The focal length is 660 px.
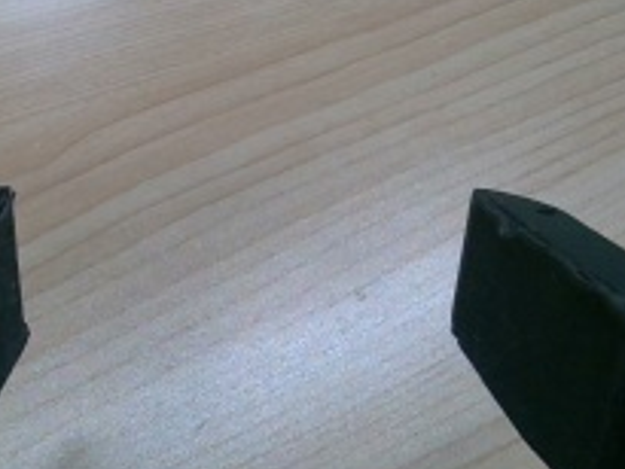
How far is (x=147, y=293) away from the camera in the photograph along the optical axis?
0.493 ft

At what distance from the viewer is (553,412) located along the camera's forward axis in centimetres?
9.1

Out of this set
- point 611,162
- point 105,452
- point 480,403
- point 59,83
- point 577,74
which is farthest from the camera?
point 577,74

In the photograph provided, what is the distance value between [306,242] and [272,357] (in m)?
0.033

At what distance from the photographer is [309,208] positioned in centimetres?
17.3

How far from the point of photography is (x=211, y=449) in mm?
134

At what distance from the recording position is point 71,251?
15.3 cm

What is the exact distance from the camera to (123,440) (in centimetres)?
13.1

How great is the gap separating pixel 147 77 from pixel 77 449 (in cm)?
10.9

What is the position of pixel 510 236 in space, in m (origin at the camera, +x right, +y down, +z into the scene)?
(0.027, 0.000, 0.098)

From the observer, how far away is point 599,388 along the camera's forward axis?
0.083 metres

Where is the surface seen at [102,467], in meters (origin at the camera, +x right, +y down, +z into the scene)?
(-0.042, 0.047, 0.127)

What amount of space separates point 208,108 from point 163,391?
3.36 inches

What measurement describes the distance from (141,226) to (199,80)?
5.5cm

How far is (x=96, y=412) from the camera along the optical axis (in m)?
0.132

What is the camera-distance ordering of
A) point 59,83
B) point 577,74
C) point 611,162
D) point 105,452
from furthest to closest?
point 577,74 → point 611,162 → point 59,83 → point 105,452

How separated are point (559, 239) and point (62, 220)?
0.371 ft

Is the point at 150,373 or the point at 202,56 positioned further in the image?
the point at 202,56

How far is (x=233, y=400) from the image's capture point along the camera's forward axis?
0.140 metres

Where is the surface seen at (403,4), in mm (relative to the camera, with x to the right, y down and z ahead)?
(29, -77, 230)

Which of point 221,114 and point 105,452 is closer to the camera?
point 105,452

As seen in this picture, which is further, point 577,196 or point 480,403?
point 577,196

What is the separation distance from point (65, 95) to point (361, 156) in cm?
8.5
